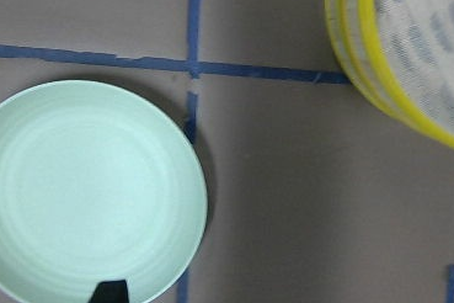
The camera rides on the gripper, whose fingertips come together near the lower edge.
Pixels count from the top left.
the plate @ (81, 185) left-right offset from the gripper axis:
Left: 16.3 cm.
